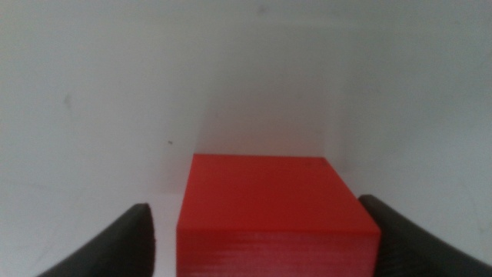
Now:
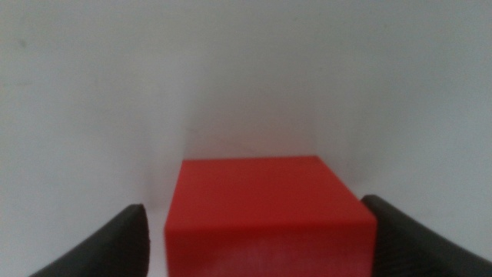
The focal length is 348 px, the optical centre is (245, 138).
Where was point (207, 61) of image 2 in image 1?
out of view
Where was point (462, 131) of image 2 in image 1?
out of view
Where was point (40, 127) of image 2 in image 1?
out of view
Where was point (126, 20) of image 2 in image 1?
out of view
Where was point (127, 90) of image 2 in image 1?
out of view
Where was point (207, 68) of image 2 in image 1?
out of view
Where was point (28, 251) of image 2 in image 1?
out of view
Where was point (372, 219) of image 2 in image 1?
on the gripper
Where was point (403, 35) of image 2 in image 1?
out of view
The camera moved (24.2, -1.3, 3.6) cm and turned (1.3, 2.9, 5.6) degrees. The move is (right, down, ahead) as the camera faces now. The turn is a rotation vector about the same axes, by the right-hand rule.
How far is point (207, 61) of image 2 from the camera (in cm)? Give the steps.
In image 1: out of view, so can't triangulate
Depth by eye ≈ 13.5 cm
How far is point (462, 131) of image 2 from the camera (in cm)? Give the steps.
In image 1: out of view, so can't triangulate
Depth by eye ≈ 15.4 cm
